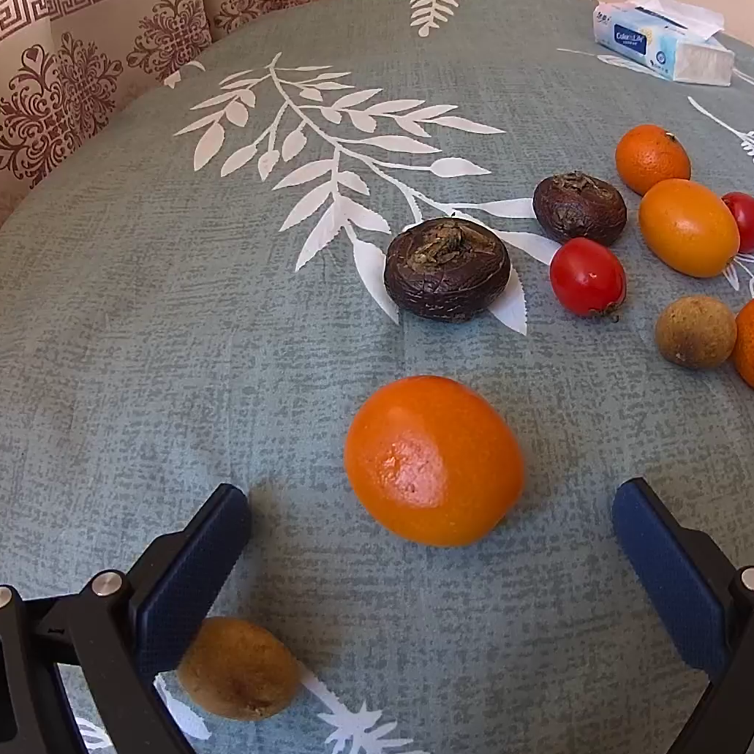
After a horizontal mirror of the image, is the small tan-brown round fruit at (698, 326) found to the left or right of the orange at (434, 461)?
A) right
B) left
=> B)
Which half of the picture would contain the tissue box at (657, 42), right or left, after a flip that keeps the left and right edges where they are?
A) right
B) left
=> A)
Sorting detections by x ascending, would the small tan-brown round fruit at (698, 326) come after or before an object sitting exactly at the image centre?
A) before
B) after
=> B)
